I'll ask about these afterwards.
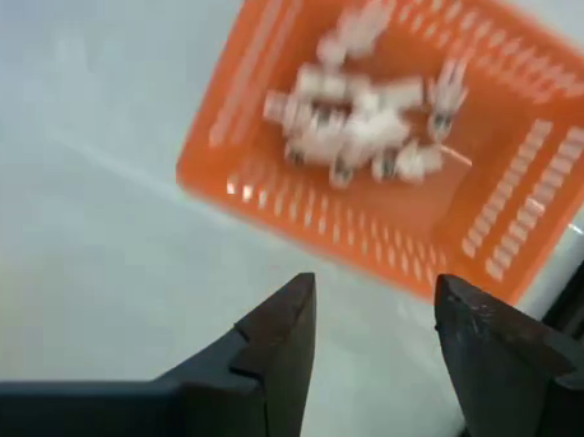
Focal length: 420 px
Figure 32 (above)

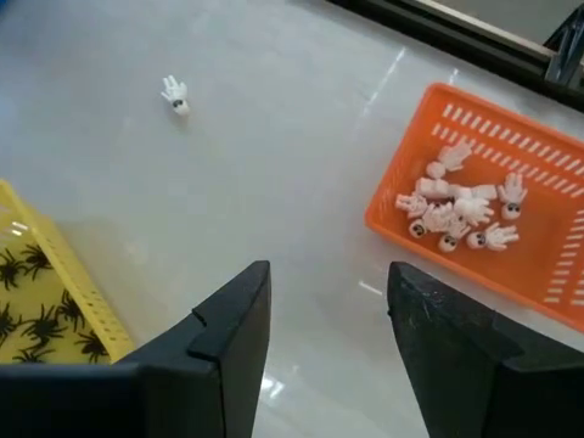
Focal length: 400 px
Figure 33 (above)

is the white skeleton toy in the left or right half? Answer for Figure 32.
right
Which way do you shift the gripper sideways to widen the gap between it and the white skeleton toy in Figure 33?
right
